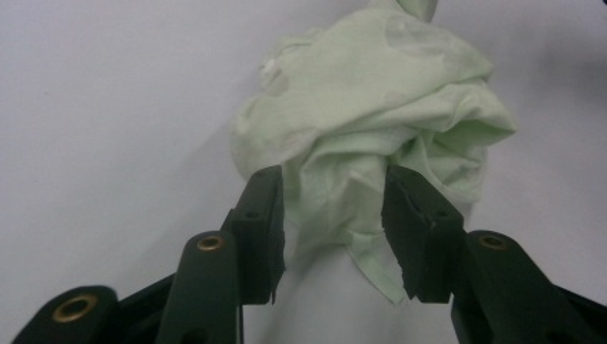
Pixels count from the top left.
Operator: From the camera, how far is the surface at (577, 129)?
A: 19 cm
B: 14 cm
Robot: A
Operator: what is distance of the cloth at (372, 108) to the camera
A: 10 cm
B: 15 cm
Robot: A
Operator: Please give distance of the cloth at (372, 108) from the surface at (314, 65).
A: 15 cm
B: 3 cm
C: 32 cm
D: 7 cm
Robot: B
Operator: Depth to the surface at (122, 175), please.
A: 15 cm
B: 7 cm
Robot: A
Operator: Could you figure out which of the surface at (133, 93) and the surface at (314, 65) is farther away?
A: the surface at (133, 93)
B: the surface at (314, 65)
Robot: A
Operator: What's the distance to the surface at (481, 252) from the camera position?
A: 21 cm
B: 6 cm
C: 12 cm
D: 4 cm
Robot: B
